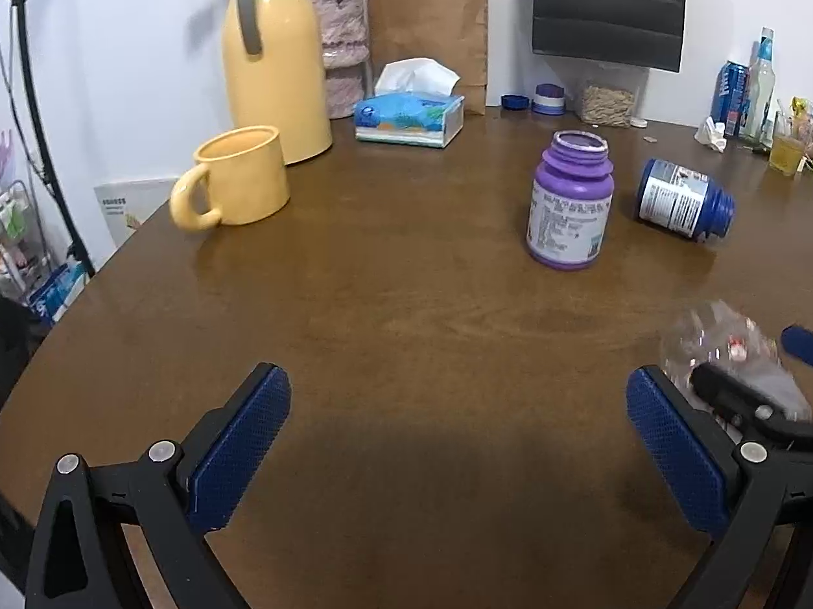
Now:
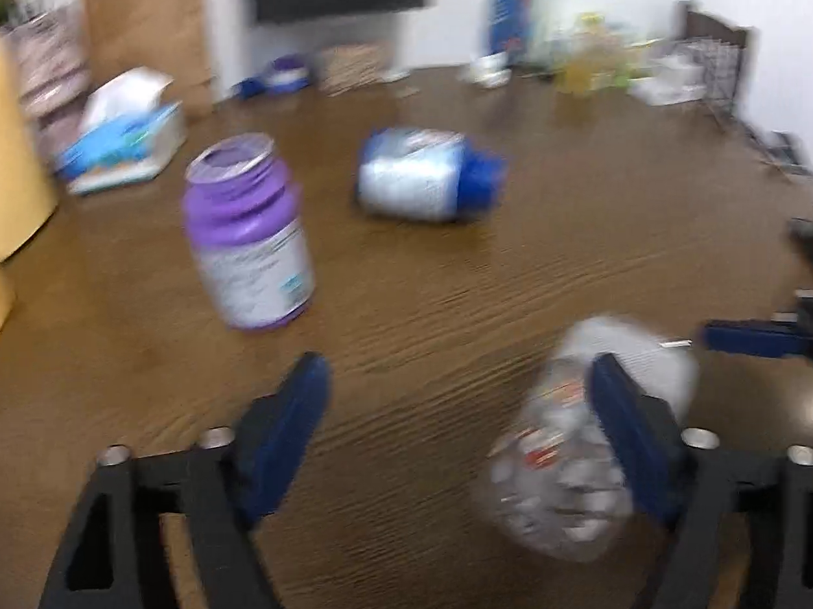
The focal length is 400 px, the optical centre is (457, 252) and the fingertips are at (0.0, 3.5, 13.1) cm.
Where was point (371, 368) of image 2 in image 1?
[637, 310]
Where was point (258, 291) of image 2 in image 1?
[575, 235]
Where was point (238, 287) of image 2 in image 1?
[561, 228]
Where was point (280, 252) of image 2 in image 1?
[599, 214]
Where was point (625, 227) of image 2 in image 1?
[809, 280]
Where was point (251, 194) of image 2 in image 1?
[594, 168]
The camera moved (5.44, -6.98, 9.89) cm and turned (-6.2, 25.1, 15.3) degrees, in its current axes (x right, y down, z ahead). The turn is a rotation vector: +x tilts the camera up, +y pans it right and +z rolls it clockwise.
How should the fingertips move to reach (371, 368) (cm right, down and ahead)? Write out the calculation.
Match in image 1: (637, 310)
Lens distortion: small
Without the rotation = (637, 310) rotated by (6.2, -25.1, -15.3) degrees = (455, 240)
Shift in y = 240 - 368 = -128 px
Pixels from centre = 240 - 252 = -12 px
Depth = (focal length × move down - pixels from centre × move ahead) / shift = (400 × (-6.98) - (-12) × 9.89) / (-128) = (-2792 - (-118.68)) / (-128) = -2673.32 / (-128) = 20.9 cm
Right of the camera ≈ -4.7 cm
Down from the camera ≈ 6.4 cm
Offset = (right, down, depth) - fingertips = (-4.7, 6.4, 20.9) - (0.0, 3.5, 13.1) = (-4.7, 2.9, 7.8) cm
Would the fingertips close on that exact spot? no
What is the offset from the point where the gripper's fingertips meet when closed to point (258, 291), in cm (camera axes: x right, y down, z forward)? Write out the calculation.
Match in image 1: (575, 235)
Lens distortion: too large to triangulate
Depth ≈ 19.6 cm
Right of the camera ≈ -10.8 cm
Down from the camera ≈ 2.1 cm
Offset = (right, down, depth) - fingertips = (-10.8, 2.1, 19.6) - (0.0, 3.5, 13.1) = (-10.8, -1.4, 6.5) cm
Would the fingertips close on that exact spot? no
